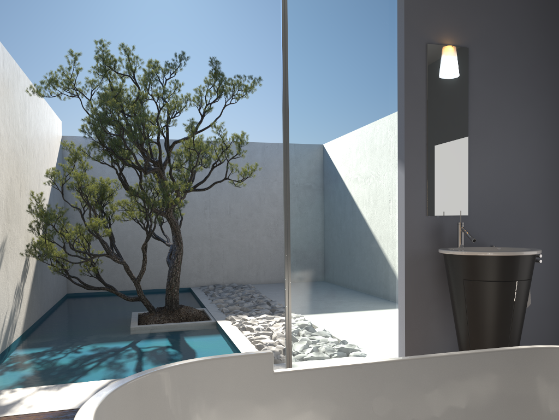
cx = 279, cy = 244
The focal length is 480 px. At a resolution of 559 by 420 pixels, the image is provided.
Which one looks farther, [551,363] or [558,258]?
[558,258]

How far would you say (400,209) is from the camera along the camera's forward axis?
3.63 m

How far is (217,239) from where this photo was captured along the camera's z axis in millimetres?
9205

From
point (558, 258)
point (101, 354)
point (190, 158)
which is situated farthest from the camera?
point (190, 158)

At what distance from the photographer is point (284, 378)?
5.64 feet

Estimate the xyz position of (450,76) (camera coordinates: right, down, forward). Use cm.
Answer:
(128, -126, 363)

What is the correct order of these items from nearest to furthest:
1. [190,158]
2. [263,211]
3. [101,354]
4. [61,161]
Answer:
[101,354]
[190,158]
[61,161]
[263,211]

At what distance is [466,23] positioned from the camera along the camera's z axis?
366cm

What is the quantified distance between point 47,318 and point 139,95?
3.31 m

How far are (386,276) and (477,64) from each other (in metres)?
1.77

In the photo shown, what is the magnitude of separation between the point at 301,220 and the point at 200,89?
9.67ft

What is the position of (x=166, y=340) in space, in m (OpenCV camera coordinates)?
(-1.19, 1.01, 5.11)

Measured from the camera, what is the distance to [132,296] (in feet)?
27.6

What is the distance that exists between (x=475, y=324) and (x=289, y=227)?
1.40 m

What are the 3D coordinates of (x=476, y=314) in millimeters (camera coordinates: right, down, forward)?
(1284, 453, 3150)

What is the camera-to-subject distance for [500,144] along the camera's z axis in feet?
12.4

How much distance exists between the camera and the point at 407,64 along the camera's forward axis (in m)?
3.54

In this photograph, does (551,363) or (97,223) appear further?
(97,223)

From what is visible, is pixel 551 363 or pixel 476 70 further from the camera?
pixel 476 70

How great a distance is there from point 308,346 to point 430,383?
5.61 ft

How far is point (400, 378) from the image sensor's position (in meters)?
1.84

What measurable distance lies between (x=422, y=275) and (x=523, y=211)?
1.04 metres

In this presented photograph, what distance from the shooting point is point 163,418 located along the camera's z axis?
152 centimetres
